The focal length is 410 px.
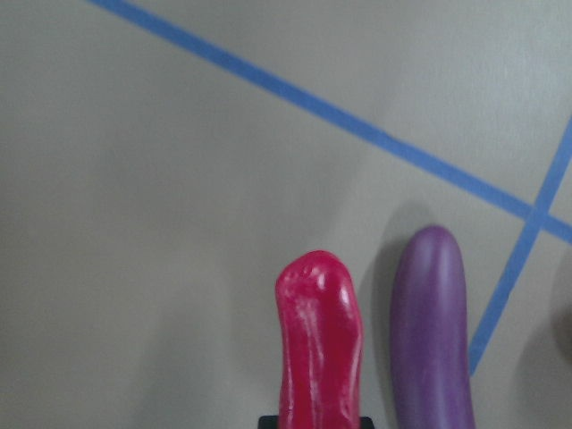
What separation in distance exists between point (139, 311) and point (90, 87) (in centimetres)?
12.8

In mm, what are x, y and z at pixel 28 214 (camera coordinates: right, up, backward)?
(-143, 1, -230)

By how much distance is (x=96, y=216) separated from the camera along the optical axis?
0.231 meters

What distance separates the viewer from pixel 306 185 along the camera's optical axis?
23.4cm

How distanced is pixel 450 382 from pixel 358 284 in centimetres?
6.8

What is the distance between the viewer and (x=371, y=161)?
0.237 metres

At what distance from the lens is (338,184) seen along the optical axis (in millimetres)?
235

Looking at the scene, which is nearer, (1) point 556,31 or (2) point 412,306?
(2) point 412,306

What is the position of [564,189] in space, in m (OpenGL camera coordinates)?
(0.162, 0.015, -0.241)

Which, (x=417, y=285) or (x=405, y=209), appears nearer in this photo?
(x=417, y=285)

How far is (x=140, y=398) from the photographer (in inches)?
9.13

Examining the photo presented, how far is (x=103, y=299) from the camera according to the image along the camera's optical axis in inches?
9.10

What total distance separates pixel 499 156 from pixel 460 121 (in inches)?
1.21

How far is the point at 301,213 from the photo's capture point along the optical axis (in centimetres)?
23.4

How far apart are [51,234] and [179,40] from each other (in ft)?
0.426

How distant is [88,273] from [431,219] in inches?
7.72

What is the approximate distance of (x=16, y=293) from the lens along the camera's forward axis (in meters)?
0.229

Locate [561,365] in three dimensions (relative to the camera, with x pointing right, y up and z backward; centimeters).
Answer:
(16.2, -8.8, -24.3)

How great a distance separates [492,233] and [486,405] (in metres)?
0.100

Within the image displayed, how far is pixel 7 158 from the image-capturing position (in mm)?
230

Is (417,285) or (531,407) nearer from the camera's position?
(417,285)
